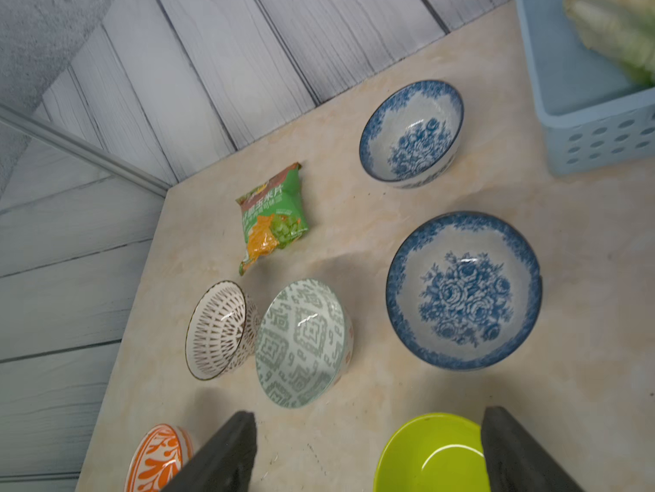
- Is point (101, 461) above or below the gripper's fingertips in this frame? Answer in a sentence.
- In the frame, point (101, 461) is below the gripper's fingertips.
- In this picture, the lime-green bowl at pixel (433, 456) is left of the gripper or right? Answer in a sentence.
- The lime-green bowl at pixel (433, 456) is positioned to the gripper's right.
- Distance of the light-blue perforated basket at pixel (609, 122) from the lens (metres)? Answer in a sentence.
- From the look of it, the light-blue perforated basket at pixel (609, 122) is 0.192 m from the camera.
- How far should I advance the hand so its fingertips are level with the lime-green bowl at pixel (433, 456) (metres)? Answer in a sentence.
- The approach-axis offset between the TCP and the lime-green bowl at pixel (433, 456) is 0.075 m.
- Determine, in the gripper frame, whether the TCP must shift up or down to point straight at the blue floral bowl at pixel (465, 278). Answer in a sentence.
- In the gripper's own frame, pointing straight at the blue floral bowl at pixel (465, 278) requires the gripper to move down.
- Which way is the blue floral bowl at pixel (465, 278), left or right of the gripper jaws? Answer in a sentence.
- Horizontally, the blue floral bowl at pixel (465, 278) is offset from the gripper to the right.
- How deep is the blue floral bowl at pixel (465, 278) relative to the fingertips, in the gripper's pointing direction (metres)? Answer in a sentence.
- The remaining forward travel before the fingers are even with the blue floral bowl at pixel (465, 278) is 0.167 m.
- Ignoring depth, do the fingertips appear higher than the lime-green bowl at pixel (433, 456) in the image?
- Yes.
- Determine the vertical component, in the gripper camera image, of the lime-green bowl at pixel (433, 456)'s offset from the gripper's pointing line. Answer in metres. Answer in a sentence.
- In end-effector coordinates, the vertical delta from the gripper's pointing axis to the lime-green bowl at pixel (433, 456) is 0.156 m down.
